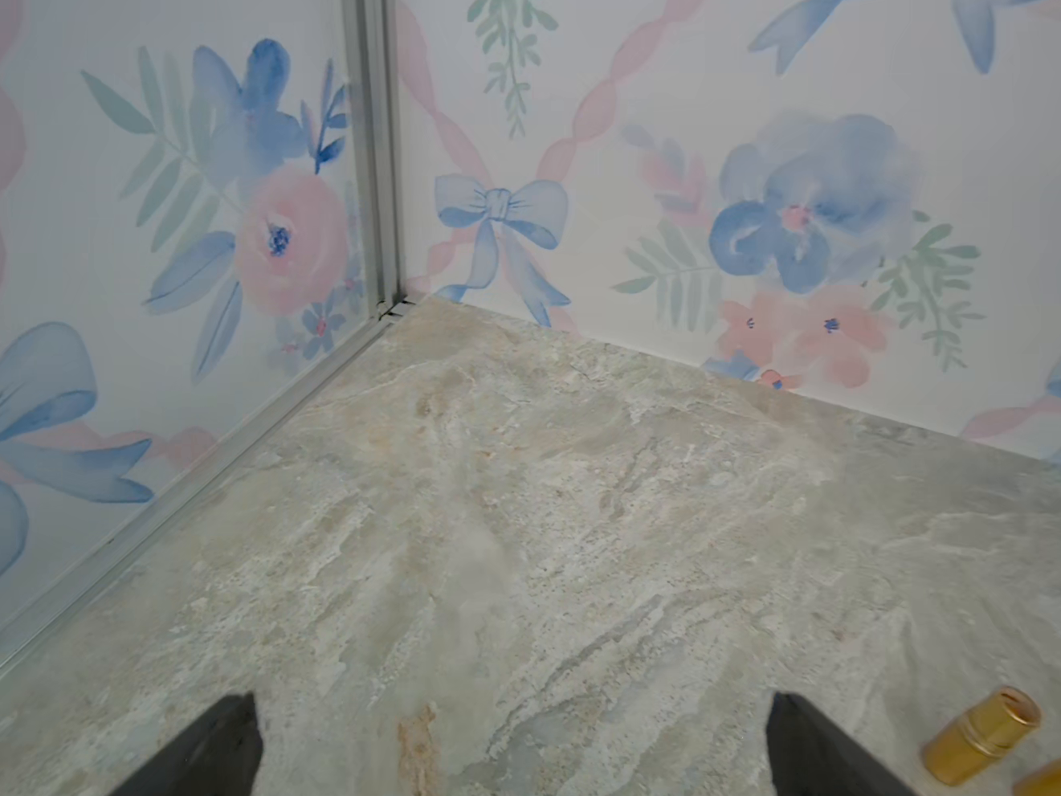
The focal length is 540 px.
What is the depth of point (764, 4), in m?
0.393
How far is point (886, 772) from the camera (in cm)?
7.4
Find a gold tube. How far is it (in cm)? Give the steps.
Position in the image: (988, 730)
Edges: (930, 772), (1032, 699)
Apparent size = √((1032 − 930)² + (772 − 699)²) = 125 px
True size ≈ 5.7 cm
Depth = focal length × true size / apparent size = 540 × 5.7 / 125 = 24.6 cm
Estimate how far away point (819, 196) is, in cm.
44.2
